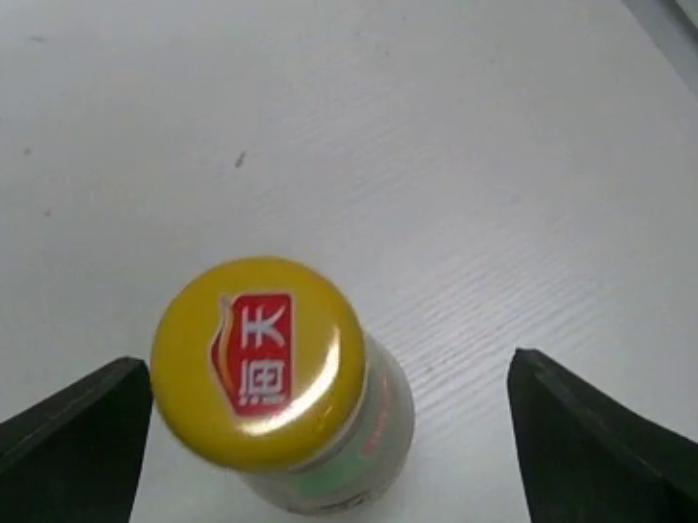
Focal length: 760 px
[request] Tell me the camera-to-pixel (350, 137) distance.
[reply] 33.3 centimetres.
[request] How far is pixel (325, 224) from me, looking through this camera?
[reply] 32.2 centimetres.
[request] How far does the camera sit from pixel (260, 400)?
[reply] 10.4 centimetres.
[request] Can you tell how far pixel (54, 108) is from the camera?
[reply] 34.4 centimetres.
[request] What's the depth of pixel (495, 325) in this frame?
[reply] 30.6 centimetres.
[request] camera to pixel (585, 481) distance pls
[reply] 10.1 centimetres.
